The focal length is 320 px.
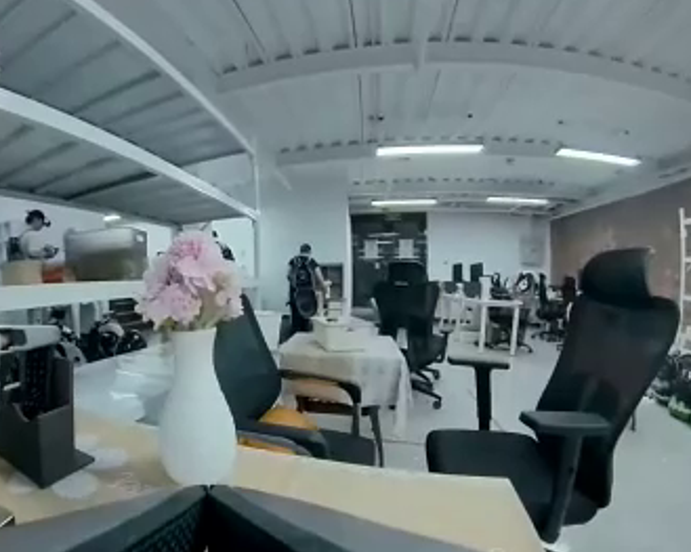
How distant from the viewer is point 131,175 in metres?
0.997

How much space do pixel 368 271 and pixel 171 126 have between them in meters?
4.116

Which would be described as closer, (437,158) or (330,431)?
(330,431)

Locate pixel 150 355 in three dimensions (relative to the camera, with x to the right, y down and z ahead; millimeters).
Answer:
(-1012, 415, 1424)

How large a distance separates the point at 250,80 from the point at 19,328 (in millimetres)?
2911

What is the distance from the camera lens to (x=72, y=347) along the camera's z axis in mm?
1200

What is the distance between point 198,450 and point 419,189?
5406 millimetres

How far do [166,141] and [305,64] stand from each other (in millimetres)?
1514

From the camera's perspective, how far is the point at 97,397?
2.545ft

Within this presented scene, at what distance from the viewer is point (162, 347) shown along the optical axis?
5.491 ft

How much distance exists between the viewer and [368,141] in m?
4.437

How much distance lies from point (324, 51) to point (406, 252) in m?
3.319

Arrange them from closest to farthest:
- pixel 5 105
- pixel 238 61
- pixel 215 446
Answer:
pixel 215 446
pixel 5 105
pixel 238 61

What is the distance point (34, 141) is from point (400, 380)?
1.686 m

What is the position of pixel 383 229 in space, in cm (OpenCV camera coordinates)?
(59.7, -71.8, 531.2)

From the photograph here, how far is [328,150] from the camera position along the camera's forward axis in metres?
4.460

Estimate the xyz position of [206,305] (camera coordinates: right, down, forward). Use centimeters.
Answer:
(-14.0, 2.8, 30.7)

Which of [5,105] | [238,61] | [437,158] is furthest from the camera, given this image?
[437,158]

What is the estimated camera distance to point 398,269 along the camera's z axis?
2.664m

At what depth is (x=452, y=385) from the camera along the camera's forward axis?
3.251 metres

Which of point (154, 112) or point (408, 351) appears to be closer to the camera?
point (154, 112)

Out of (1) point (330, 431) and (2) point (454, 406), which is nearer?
(1) point (330, 431)

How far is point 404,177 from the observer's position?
17.013ft
